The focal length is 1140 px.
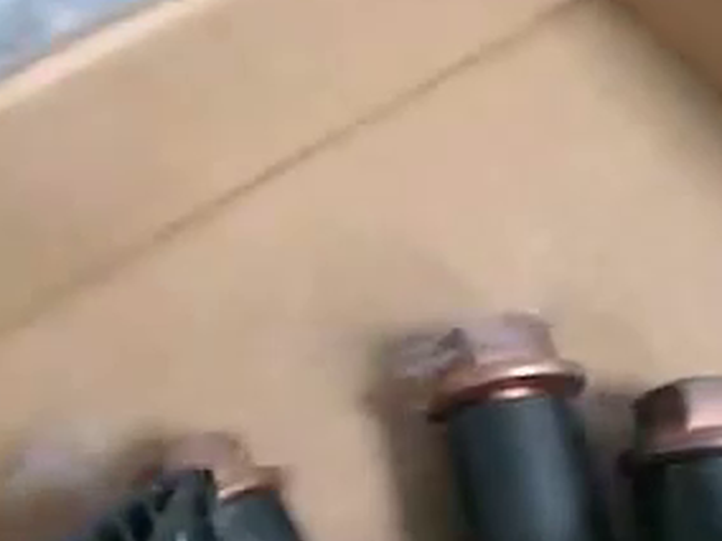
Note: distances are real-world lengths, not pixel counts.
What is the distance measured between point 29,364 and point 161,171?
0.109 feet

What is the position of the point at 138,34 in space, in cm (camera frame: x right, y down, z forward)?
(-2.7, -2.9, 13.9)

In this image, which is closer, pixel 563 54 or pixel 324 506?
pixel 324 506

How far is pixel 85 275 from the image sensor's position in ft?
0.537

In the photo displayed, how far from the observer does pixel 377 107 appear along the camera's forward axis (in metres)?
0.176

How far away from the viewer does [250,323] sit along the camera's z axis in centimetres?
16.2

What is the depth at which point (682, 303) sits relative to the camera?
159mm

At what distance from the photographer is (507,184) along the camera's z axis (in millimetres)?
170

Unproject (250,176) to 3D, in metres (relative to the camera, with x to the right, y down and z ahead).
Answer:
(-0.016, -0.014, 0.170)

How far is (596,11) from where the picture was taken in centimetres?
18.3

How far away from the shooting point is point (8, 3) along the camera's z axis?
0.193 m

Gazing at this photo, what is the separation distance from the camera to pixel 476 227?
16.7 cm

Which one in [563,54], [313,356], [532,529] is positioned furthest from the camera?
[563,54]

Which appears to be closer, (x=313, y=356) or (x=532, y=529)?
(x=532, y=529)

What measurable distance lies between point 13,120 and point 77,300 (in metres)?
0.036

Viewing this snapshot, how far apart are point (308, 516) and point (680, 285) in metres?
0.060

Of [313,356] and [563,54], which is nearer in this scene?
[313,356]

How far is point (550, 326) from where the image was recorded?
158mm

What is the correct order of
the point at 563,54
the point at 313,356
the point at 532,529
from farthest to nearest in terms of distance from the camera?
the point at 563,54 → the point at 313,356 → the point at 532,529

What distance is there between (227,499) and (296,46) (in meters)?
0.061

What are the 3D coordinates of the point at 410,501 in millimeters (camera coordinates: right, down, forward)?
(6, 30, 149)

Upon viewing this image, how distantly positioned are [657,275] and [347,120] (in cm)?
5.1

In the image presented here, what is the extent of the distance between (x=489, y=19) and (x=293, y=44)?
0.036m
